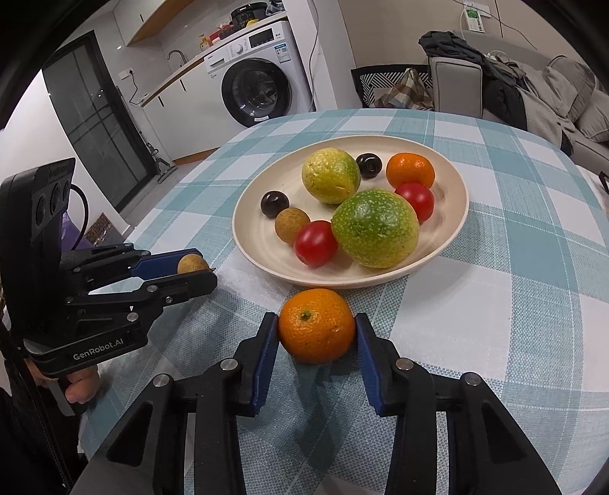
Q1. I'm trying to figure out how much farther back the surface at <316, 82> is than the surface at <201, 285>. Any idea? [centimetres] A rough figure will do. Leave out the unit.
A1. 86

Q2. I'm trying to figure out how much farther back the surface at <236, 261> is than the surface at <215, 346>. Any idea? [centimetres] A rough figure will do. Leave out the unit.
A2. 5

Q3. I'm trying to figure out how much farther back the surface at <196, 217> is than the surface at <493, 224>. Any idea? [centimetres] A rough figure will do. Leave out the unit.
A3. 12

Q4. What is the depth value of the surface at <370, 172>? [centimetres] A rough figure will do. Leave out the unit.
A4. 21

